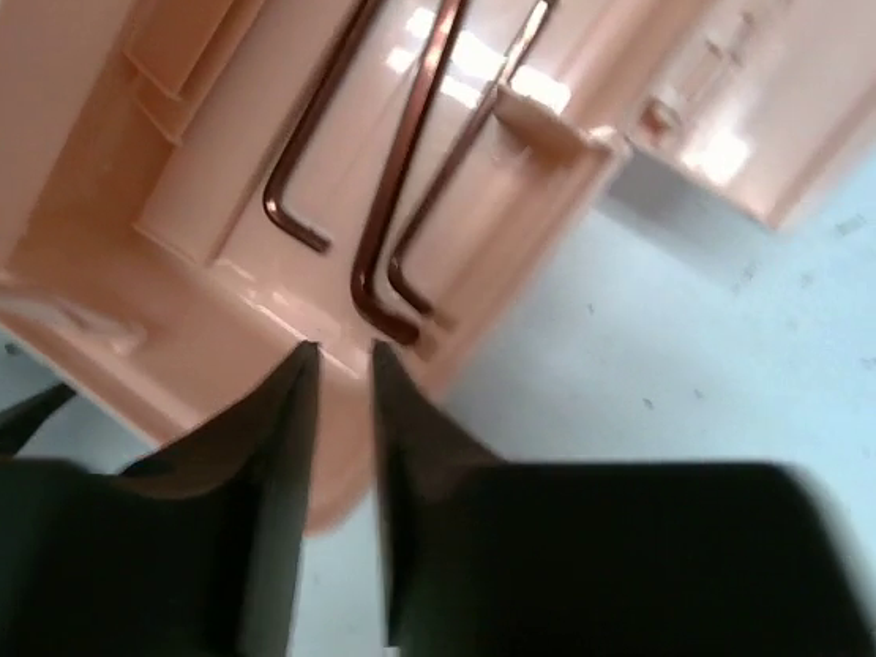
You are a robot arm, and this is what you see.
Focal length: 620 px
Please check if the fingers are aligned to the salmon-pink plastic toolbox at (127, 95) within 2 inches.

no

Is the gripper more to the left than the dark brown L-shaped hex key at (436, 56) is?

yes

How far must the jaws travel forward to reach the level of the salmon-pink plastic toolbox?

~6.5 inches

